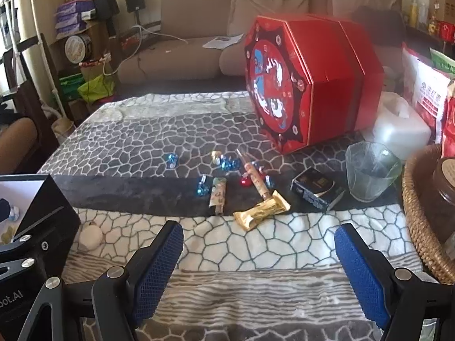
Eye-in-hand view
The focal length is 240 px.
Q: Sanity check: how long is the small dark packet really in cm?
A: 8.0
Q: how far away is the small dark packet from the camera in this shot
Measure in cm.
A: 36.4
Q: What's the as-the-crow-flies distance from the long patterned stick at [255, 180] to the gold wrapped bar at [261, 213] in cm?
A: 6.8
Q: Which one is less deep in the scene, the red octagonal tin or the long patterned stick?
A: red octagonal tin
